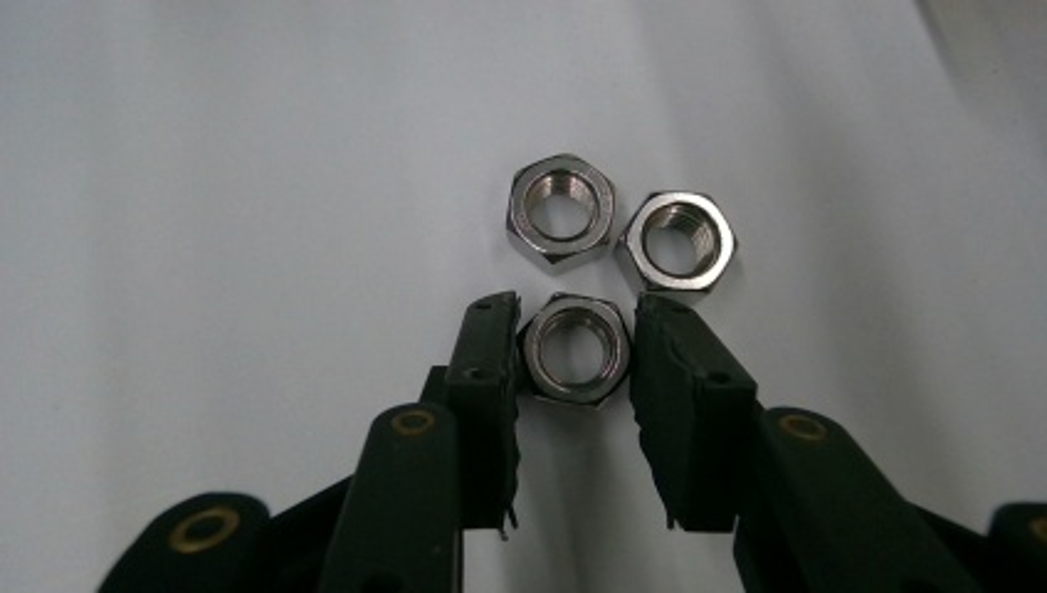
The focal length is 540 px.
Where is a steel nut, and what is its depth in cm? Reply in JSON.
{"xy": [677, 211], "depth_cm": 11.3}
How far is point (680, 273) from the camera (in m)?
0.119
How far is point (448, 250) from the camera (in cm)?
12.1
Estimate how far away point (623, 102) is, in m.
0.128
